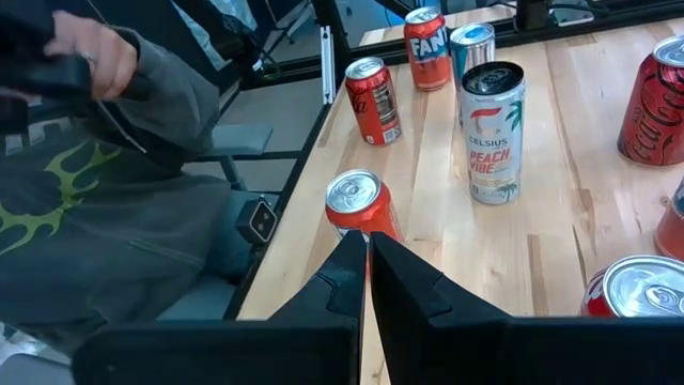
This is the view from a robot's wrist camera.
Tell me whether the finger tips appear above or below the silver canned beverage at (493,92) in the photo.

below

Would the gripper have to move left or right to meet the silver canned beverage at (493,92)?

right

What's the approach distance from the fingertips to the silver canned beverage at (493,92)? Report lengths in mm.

226 mm

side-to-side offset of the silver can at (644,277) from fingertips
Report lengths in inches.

right: 6.5 in

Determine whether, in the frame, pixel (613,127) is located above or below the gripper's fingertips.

above

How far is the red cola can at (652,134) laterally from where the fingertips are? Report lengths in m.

right: 0.306 m

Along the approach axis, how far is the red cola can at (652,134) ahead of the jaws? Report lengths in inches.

10.0 in

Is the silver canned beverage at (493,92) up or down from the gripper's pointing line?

up

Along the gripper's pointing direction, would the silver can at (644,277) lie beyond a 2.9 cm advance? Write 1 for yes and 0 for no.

1

